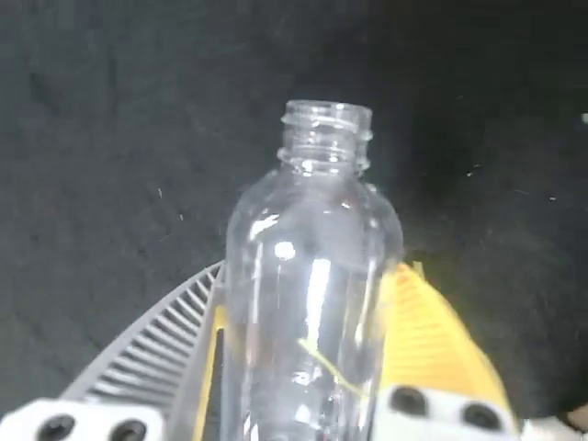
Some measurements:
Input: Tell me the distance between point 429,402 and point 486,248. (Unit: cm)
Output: About 9.0 centimetres apart.
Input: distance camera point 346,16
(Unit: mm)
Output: Somewhere near 137 millimetres.
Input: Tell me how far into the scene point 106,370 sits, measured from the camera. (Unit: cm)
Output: Around 8.5 centimetres.
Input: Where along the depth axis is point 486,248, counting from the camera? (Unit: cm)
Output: Approximately 15.0 centimetres.
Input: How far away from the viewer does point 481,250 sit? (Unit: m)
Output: I'd estimate 0.151 metres.
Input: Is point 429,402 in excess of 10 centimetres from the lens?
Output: no
